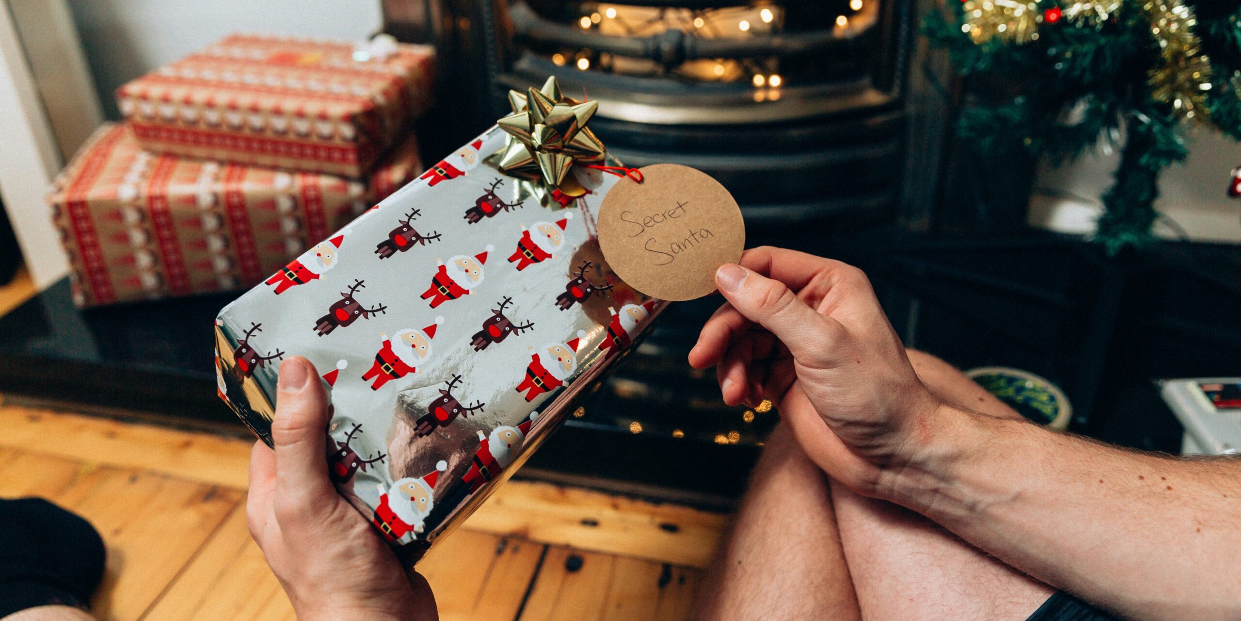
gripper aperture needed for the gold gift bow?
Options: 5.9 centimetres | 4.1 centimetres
5.9 centimetres
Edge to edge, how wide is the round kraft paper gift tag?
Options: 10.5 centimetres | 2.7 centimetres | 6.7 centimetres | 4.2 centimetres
6.7 centimetres
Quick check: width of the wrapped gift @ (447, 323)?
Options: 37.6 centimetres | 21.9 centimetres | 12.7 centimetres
12.7 centimetres
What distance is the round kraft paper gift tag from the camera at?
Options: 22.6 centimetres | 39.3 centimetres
39.3 centimetres
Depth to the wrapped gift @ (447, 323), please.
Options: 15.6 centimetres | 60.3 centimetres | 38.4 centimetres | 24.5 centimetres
38.4 centimetres
